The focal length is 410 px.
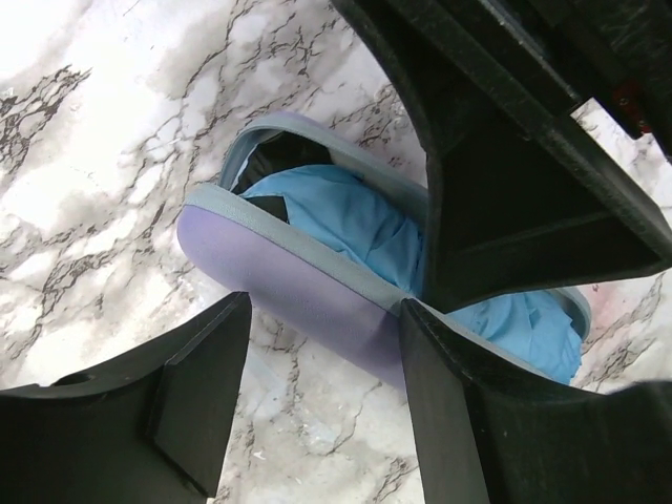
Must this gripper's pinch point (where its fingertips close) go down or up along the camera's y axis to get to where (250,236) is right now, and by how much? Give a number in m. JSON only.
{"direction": "up", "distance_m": 0.026}

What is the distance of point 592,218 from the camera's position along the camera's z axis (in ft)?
0.33

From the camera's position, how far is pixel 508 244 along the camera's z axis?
4.79 inches

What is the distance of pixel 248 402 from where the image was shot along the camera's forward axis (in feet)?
0.71

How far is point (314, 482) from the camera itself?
0.22 metres

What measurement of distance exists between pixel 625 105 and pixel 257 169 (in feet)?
0.40

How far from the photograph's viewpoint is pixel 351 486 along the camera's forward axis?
224 millimetres

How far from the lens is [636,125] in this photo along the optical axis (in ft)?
0.38

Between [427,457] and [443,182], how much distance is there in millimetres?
68

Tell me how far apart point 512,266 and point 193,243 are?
4.24 inches

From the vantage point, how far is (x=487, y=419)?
0.06m

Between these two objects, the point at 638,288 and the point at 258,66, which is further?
the point at 638,288

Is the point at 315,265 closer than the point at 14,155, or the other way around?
the point at 315,265

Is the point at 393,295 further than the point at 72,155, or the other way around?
the point at 72,155

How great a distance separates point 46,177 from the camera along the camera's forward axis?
0.656ft

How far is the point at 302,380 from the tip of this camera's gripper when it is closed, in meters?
0.09

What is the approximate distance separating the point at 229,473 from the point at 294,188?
0.517ft

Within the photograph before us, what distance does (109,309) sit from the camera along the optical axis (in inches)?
8.07

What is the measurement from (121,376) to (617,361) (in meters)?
0.28

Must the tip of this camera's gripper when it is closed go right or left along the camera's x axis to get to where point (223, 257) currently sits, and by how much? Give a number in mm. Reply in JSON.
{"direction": "left", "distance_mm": 34}

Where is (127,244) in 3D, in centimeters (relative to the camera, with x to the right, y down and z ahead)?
(-10.6, -0.6, 20.6)

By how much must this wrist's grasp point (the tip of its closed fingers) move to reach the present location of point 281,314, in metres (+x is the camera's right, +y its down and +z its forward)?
(-0.015, 0.002, 0.003)

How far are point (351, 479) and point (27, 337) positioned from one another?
7.13 inches

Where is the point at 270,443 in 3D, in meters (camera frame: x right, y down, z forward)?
(-0.036, 0.099, 0.218)

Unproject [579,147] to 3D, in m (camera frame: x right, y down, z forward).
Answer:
(0.050, -0.023, 0.084)

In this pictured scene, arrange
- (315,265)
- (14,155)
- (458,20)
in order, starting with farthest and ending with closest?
(14,155) → (315,265) → (458,20)

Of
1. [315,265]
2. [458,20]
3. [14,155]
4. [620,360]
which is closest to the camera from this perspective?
[458,20]
